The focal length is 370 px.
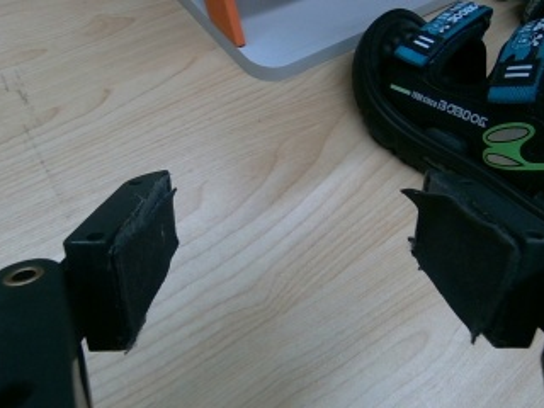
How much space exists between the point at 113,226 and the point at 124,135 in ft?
0.539

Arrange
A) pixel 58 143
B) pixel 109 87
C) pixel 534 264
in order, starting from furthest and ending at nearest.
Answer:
pixel 109 87, pixel 58 143, pixel 534 264

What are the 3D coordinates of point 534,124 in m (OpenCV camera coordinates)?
(0.123, -0.037, 0.172)

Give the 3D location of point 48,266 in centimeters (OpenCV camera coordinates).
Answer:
(-4.4, 1.2, 7.3)

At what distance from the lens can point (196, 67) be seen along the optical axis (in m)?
0.260

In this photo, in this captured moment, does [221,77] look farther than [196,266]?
Yes

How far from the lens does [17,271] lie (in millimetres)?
71

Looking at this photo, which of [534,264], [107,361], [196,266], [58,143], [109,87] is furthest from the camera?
[109,87]

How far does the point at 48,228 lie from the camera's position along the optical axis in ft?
0.624

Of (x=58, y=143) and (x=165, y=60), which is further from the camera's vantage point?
(x=165, y=60)

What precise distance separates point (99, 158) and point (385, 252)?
17.1cm

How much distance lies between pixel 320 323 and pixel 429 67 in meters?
0.150

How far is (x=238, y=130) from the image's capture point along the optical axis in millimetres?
235

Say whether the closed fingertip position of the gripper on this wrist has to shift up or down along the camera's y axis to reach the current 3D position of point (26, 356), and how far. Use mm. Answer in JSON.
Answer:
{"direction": "down", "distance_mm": 27}

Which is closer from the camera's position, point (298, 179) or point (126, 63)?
point (298, 179)

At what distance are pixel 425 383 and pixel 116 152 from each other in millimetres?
205

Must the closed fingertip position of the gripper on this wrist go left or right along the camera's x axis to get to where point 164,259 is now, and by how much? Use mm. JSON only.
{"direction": "left", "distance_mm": 34}

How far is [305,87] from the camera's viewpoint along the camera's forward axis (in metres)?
0.259

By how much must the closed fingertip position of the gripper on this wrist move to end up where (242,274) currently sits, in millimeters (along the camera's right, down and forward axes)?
(-20, 40, 80)

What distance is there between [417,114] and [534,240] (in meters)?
0.154

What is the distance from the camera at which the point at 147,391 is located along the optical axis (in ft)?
0.517

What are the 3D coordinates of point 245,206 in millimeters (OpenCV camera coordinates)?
(-15, 1, 207)

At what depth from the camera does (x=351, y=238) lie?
203 millimetres

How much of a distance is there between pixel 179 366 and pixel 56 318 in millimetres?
117

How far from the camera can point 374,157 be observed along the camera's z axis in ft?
0.767

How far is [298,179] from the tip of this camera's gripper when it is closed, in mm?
113

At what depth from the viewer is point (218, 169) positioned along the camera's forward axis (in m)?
0.218
